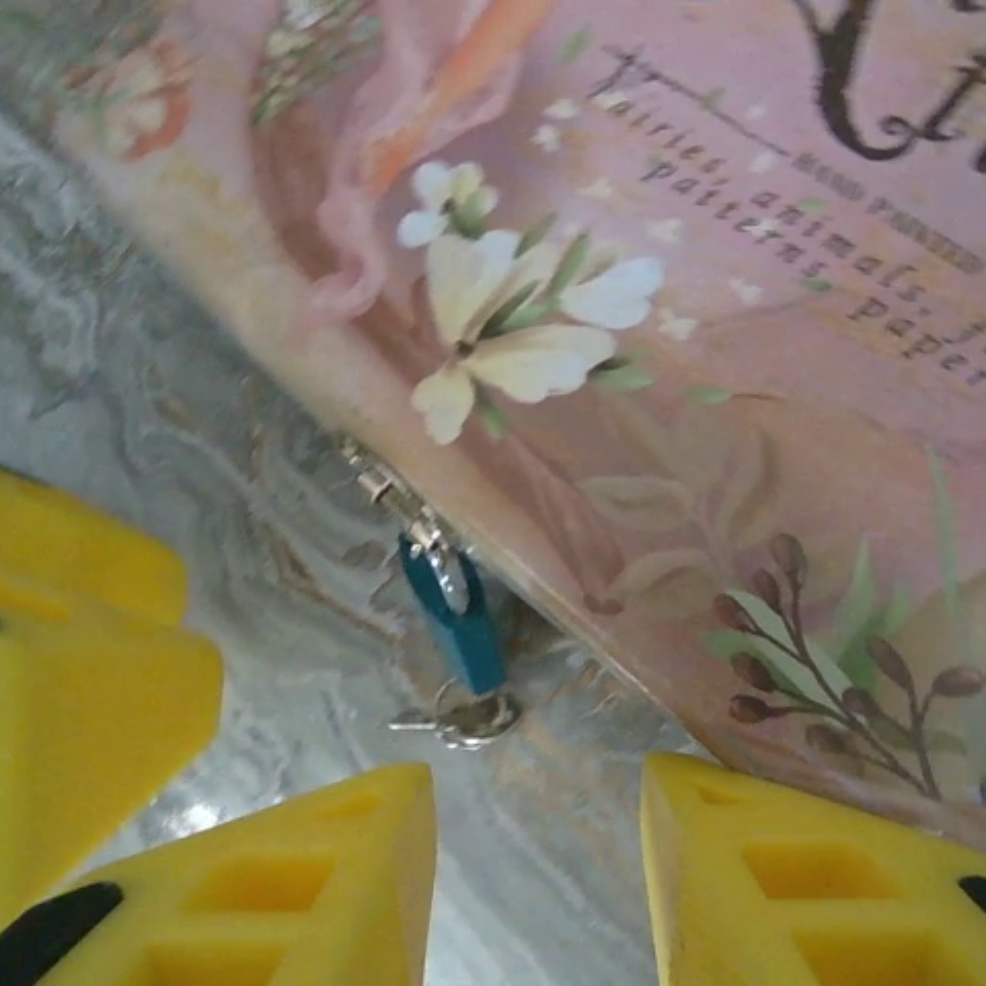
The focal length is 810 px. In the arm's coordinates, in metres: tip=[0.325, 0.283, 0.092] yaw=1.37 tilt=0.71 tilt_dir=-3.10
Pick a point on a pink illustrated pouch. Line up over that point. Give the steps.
Pink illustrated pouch: pixel (763, 323)
Where the gripper would land: (612, 752)
Offset right in the picture ≈ 0.028 m
Offset up in the picture ≈ 0.051 m
Picture right, in the arm's axes = (cos(yaw), sin(yaw)) = (cos(1.37), sin(1.37)) = (0.199, 0.980)
Picture up, in the arm's axes = (-sin(yaw), cos(yaw)) = (-0.980, 0.199)
Move = offset right · picture right + offset up · picture up = 0.028 · (0.199, 0.980) + 0.051 · (-0.980, 0.199) = (-0.044, 0.038) m
New position = tip + move = (0.325, 0.283) + (-0.044, 0.038) = (0.281, 0.321) m
Length of the move = √((-0.044)² + 0.038²) = 0.058 m
Lined up already (within 0.02 m)? 0.058 ≥ 0.02, so no
